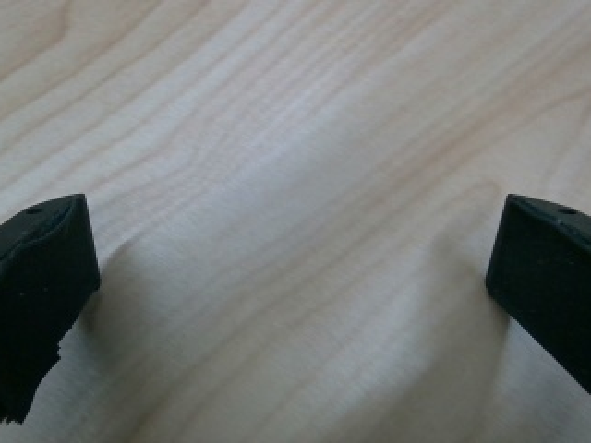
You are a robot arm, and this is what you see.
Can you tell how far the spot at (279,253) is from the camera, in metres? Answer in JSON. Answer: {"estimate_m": 0.097}
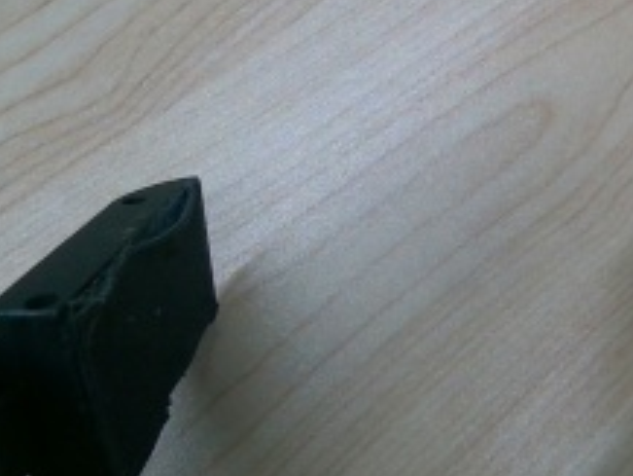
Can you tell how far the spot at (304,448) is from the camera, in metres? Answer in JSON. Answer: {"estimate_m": 0.095}
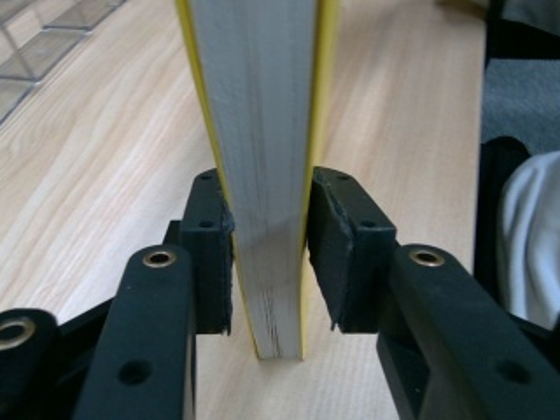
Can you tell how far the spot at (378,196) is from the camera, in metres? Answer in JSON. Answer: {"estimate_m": 0.213}
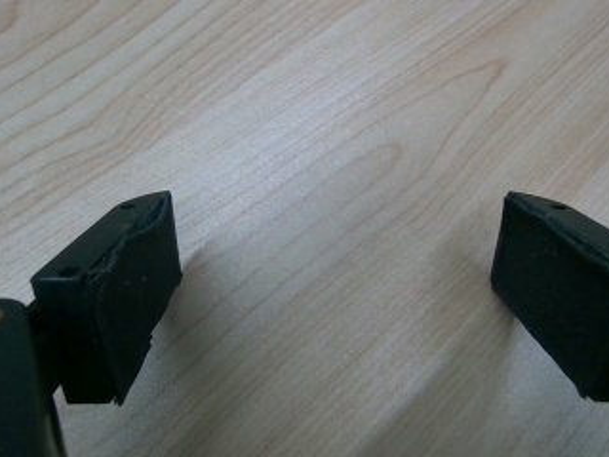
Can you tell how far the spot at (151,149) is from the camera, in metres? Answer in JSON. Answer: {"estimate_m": 0.116}
